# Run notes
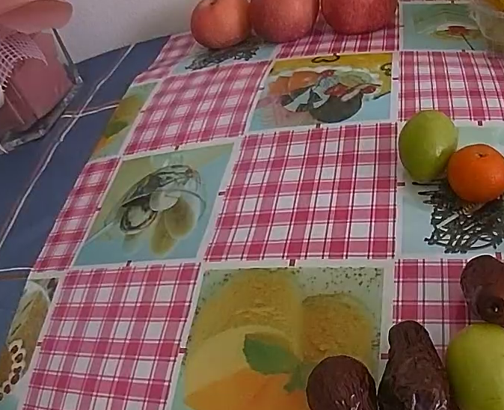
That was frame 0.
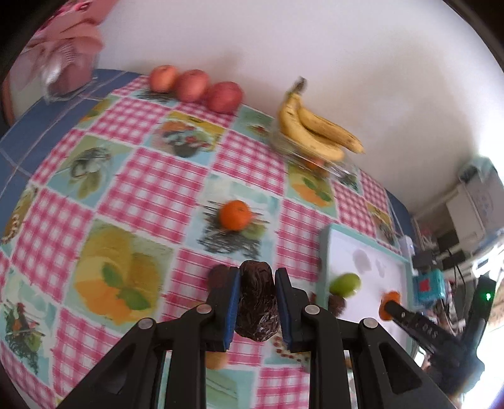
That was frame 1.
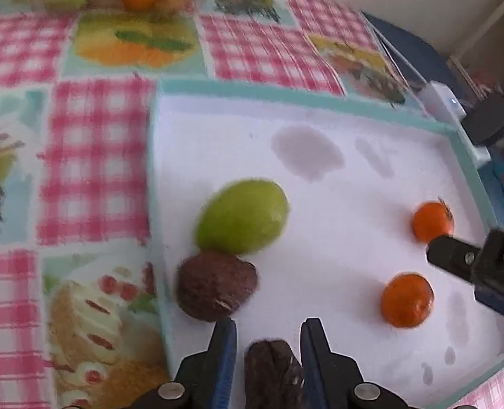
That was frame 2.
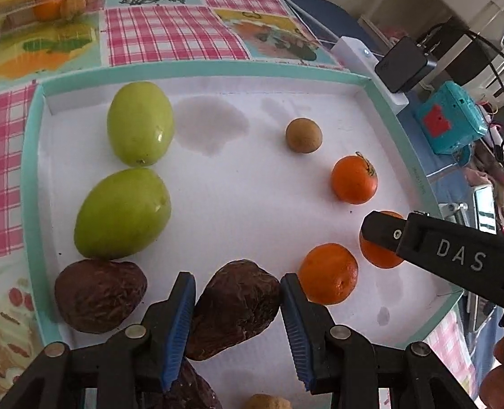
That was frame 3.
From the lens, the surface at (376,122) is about 251 mm away.
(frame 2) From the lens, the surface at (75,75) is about 211 mm away.
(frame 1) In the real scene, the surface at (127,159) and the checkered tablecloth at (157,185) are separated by 71 mm, point to point.
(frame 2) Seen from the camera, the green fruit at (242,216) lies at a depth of 165 mm.
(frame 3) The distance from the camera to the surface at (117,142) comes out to 129 mm.
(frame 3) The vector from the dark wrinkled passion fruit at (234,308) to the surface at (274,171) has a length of 108 mm.
